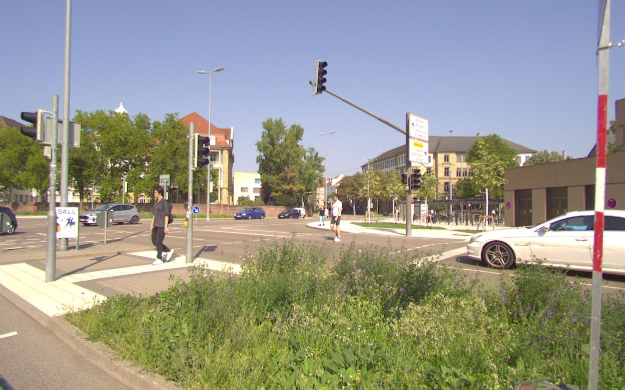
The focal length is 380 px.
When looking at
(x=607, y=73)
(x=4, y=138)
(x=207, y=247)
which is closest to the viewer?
(x=607, y=73)

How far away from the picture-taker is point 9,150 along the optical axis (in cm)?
6360

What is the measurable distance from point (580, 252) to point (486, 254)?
182 centimetres

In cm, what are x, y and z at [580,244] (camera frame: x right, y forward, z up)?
(548, 800, -99)

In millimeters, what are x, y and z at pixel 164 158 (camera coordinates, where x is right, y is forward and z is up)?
(-25907, 64883, 6300)

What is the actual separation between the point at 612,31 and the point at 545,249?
7.51m

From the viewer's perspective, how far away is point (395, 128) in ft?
60.0

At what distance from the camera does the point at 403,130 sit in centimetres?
1905

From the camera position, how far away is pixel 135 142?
66636 mm

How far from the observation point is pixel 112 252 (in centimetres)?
1086

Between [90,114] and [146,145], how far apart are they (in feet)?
39.2

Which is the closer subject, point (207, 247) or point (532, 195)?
point (207, 247)

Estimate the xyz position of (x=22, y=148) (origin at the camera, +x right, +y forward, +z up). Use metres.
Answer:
(-51.20, 64.23, 7.99)

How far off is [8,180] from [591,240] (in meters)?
85.6

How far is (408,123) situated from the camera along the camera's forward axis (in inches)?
767

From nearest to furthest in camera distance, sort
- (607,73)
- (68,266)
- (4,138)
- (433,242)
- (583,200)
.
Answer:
(607,73) → (68,266) → (433,242) → (583,200) → (4,138)

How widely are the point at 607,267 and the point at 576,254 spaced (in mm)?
535

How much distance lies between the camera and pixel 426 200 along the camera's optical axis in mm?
30462

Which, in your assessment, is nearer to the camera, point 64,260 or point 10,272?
point 10,272

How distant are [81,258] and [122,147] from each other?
219 feet

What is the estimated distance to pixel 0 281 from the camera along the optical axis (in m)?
6.88

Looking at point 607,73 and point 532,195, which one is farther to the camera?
point 532,195

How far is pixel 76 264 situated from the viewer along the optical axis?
356 inches
